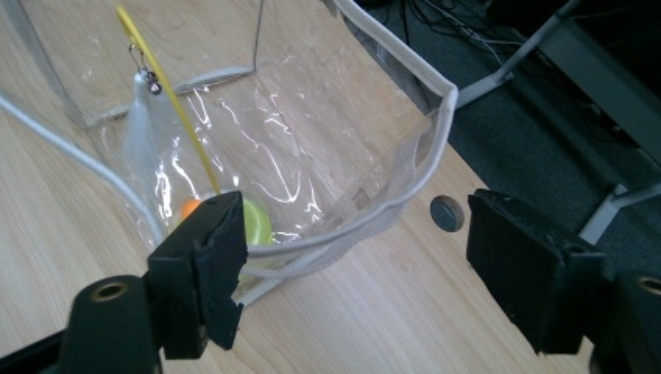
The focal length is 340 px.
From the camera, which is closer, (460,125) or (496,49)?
(460,125)

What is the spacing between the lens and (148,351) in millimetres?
47

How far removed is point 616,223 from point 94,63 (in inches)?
75.25

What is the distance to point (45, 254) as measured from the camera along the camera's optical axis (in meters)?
0.287

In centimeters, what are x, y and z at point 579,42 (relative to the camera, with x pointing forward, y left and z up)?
(135.8, -100.7, 58.2)

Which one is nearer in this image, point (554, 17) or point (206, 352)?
point (206, 352)

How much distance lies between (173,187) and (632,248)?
1.850 metres

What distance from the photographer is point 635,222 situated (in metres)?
1.521

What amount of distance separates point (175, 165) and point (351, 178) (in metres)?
0.195

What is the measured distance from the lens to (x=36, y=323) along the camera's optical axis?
0.267 metres

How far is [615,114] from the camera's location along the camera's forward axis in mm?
1364

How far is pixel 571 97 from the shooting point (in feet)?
5.894

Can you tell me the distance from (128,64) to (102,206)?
0.174m

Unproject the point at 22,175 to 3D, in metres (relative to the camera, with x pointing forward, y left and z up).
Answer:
(0.307, 0.281, 0.010)

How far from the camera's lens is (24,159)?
0.313m

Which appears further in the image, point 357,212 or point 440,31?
point 440,31

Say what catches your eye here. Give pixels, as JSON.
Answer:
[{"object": "white tassel", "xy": [144, 133]}]

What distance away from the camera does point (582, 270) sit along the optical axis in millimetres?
64
